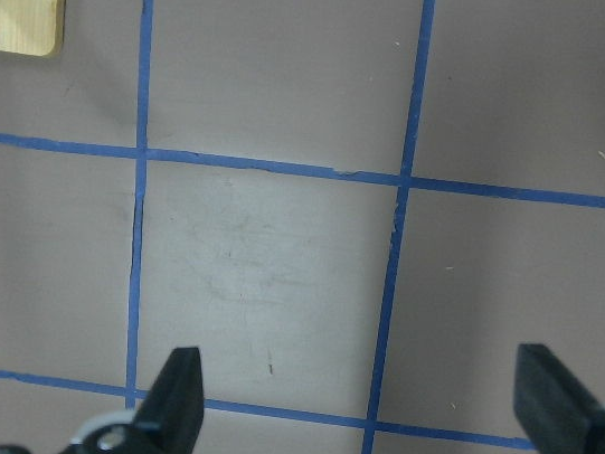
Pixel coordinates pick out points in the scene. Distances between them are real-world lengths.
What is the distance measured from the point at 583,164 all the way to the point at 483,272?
12.5 centimetres

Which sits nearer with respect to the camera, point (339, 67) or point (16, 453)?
point (16, 453)

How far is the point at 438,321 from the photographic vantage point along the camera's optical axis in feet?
1.574

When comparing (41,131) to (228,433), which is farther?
(228,433)

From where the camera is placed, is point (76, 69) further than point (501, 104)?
Yes

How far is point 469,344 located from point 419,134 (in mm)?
199

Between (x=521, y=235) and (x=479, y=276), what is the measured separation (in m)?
0.052

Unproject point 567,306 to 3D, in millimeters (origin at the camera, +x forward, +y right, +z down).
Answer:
(466, 240, 73)

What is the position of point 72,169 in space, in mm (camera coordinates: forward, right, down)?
(487, -211, -53)

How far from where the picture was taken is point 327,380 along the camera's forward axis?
0.501m

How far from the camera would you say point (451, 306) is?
47.6cm

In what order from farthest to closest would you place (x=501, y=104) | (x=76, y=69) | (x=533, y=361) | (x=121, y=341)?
(x=121, y=341) → (x=76, y=69) → (x=501, y=104) → (x=533, y=361)

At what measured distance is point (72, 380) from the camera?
527mm

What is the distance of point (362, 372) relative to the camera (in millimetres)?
496

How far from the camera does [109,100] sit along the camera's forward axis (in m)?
0.473

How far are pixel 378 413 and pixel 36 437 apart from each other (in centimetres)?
35.0

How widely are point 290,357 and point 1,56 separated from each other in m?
0.378

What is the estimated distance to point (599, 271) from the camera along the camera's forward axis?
0.457 m

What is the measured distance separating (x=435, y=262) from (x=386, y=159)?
0.103 m

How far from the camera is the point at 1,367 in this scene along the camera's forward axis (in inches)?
20.94

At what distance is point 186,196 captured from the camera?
0.481 meters

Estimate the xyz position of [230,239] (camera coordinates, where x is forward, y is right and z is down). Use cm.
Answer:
(48.5, -6.6, 1.2)

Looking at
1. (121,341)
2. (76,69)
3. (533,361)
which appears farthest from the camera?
(121,341)
